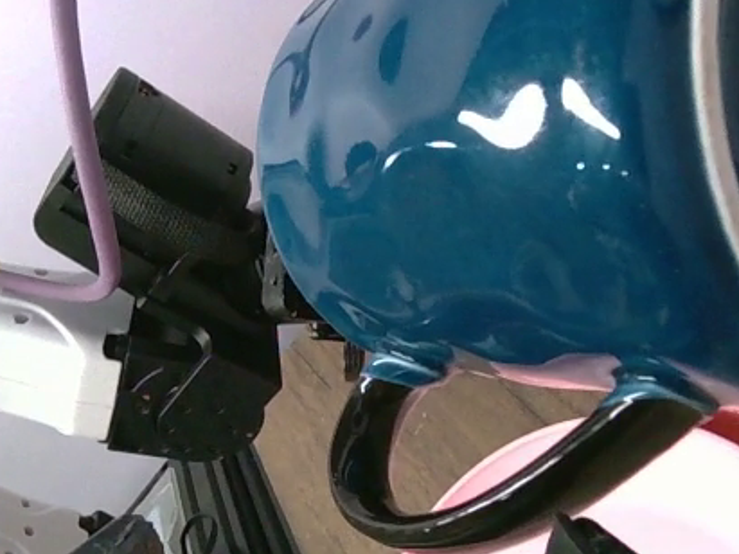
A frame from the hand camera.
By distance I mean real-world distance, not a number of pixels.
1. how far away is point column 558, row 36 from point column 20, row 171
Somewhere around 24.9 inches.
2. Does point column 369, row 511 appear closer to the camera than point column 249, row 335 in this picture?
yes
3. Quick sanity check: point column 558, row 36 more than 7 inches out from the camera?
no
4. From point column 106, row 128, how far is point column 249, row 335?
I get 3.9 inches.
5. Is point column 124, row 117 more distant from the camera than 20 inches?
no
6. What depth does the camera see point column 20, row 437 at?
Around 26.9 inches.
7. camera to point column 106, row 128 distance pls
Somewhere near 9.7 inches.
